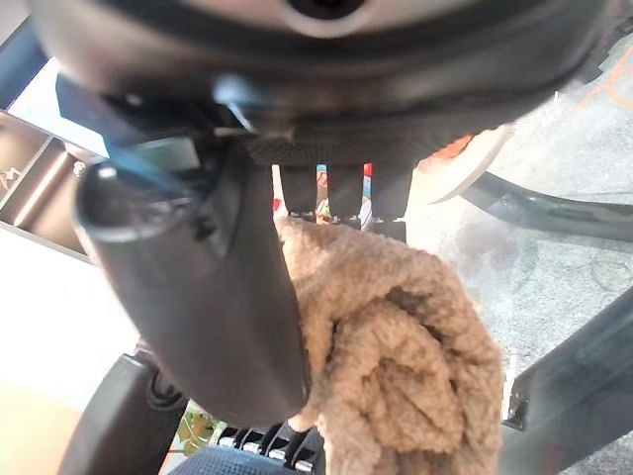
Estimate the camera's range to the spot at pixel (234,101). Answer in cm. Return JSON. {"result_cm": 5.3}
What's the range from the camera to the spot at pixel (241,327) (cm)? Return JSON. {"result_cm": 6.5}
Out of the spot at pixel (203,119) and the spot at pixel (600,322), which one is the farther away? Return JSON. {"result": "spot at pixel (600,322)"}
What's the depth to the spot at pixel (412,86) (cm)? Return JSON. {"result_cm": 5.0}
